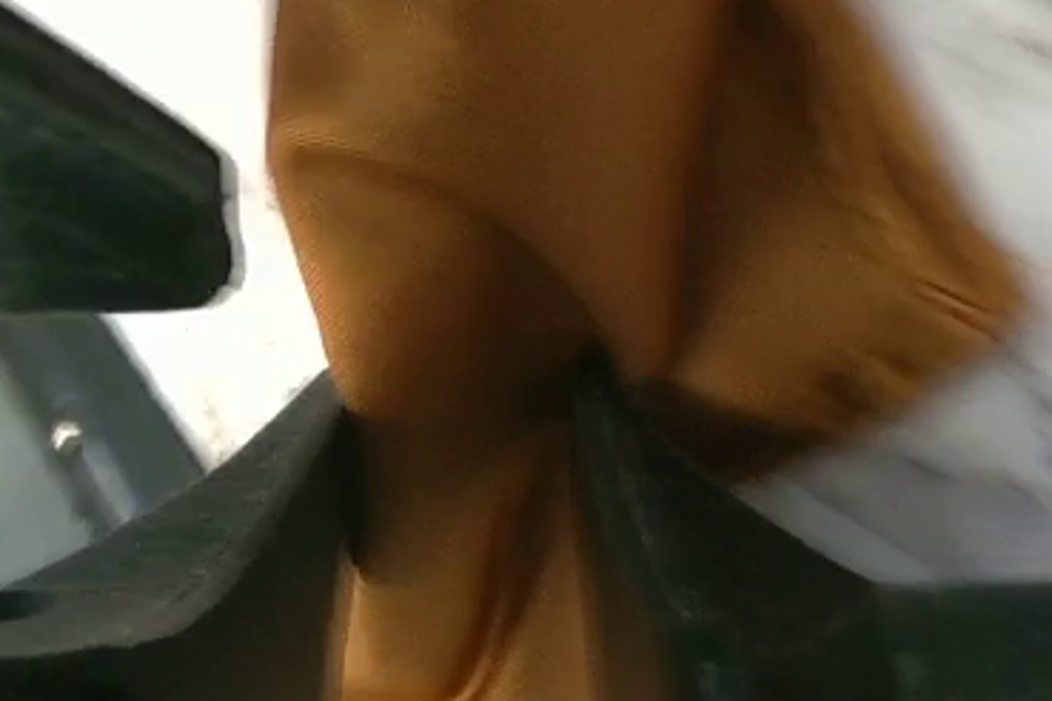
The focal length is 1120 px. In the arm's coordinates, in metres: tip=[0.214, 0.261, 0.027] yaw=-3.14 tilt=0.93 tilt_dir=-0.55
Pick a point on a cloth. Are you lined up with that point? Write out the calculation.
Cloth: at (591, 109)
Spot straight below the gripper: (558, 349)
Gap right in the picture ≈ 0.024 m
Gap up in the picture ≈ 0.045 m
Picture right, in the arm's axes = (cos(yaw), sin(yaw)) = (cos(-3.14), sin(-3.14)) = (-1.000, -0.002)
Picture up, in the arm's axes = (-sin(yaw), cos(yaw)) = (0.002, -1.000)
Move = gap right × picture right + gap up × picture up = 0.024 × (-1.000, -0.002) + 0.045 × (0.002, -1.000) = (-0.024, -0.045) m
Goal = tip + move = (0.214, 0.261) + (-0.024, -0.045) = (0.190, 0.216) m
Distance to move = √((-0.024)² + (-0.045)²) = 0.051 m
Lined up (within 0.02 m)? 0.051 ≥ 0.02, so no
